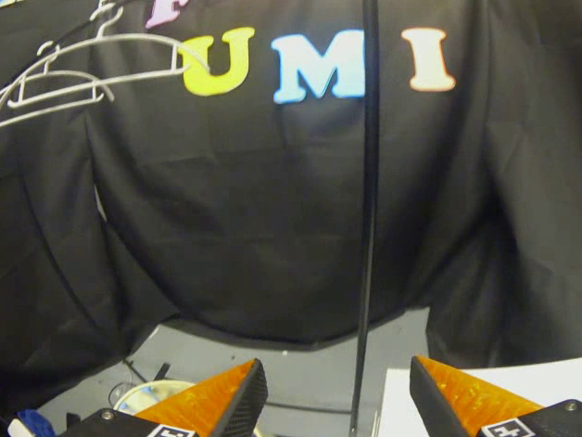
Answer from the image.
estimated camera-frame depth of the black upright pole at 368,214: 0.372 m
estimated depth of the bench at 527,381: 0.345 m
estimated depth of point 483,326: 0.864 m
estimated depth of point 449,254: 1.099 m
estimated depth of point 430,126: 0.857 m
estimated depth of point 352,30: 0.833 m
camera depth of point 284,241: 1.117 m
